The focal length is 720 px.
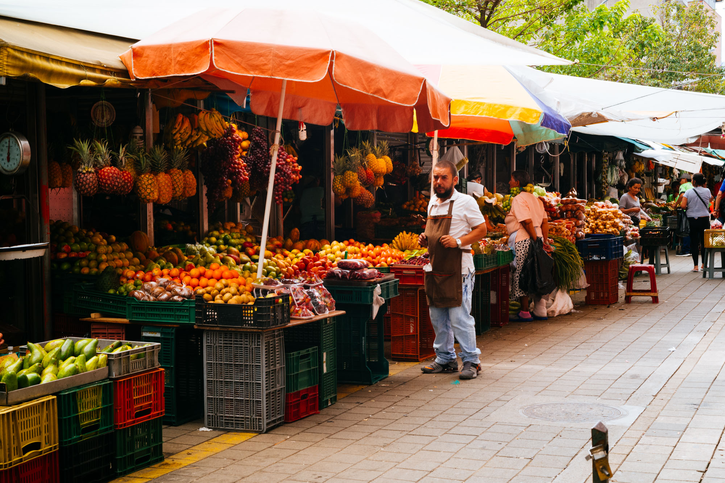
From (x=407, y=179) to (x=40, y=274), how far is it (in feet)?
25.9

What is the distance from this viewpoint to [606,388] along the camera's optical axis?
6789 mm

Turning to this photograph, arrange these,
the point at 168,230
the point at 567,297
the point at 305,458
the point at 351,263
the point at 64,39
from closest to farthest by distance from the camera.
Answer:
1. the point at 305,458
2. the point at 64,39
3. the point at 351,263
4. the point at 168,230
5. the point at 567,297

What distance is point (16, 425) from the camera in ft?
12.9

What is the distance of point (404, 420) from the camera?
5.92 m

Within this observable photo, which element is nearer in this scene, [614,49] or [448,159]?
[448,159]

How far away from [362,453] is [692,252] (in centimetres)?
1490

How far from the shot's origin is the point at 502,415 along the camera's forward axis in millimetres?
5973

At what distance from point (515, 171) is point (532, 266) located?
5.98ft

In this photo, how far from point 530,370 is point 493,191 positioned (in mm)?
10794

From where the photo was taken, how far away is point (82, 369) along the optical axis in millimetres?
4551

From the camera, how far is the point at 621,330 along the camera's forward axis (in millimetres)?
9961

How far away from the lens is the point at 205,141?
7.75 m

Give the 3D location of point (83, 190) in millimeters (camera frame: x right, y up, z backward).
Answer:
(-2460, 451, -6355)

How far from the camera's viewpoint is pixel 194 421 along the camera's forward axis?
6117mm

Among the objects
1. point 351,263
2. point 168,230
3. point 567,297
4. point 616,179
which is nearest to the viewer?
point 351,263

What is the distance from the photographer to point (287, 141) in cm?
1079

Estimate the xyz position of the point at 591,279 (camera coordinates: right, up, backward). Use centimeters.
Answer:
(391, -65, -1227)

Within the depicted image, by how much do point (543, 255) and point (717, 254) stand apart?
14619 mm

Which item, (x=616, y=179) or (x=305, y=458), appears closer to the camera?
(x=305, y=458)

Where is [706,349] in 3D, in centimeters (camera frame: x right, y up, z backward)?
(407, -128, -851)

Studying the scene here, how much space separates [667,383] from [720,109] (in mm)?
10705

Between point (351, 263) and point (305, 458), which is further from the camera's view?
point (351, 263)
